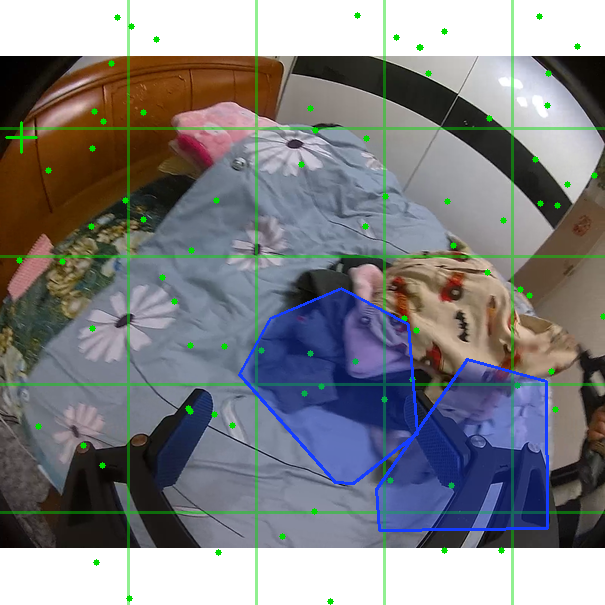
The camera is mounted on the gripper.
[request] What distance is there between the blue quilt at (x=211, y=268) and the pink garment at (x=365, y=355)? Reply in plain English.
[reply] 35.8 centimeters
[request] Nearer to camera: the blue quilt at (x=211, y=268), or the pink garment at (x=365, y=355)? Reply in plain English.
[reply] It looks like the pink garment is nearer.
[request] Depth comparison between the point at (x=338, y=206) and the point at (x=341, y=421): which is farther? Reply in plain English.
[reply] The point at (x=338, y=206), it's more distant.
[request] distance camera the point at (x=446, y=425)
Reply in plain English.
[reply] It's 8.0 centimeters away.
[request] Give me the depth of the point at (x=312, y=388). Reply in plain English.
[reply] 37.8 centimeters from the camera.
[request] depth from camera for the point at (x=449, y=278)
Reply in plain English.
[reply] Its depth is about 31.6 centimeters.
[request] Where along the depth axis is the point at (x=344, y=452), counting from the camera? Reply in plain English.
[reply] Somewhere near 37.4 centimeters.
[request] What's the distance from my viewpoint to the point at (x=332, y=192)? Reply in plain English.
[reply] Roughly 53.3 centimeters from the viewpoint.
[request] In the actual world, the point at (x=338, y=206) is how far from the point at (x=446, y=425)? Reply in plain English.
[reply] They're about 59.8 centimeters apart.
